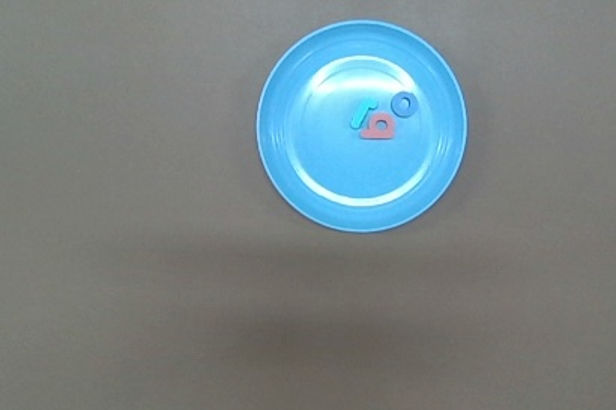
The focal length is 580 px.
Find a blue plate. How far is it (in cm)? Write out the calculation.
Position in the image: (361, 114)
Endpoints: (362, 21), (362, 232)
Span in the image = 232 - 21 = 211 px
True span ≈ 19.7 cm
Distance = focal length × true span / span in the image = 580 × 19.7 / 211 = 54.2 cm
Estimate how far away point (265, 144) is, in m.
0.554
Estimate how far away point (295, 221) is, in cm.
59.0
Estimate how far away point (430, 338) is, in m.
0.609
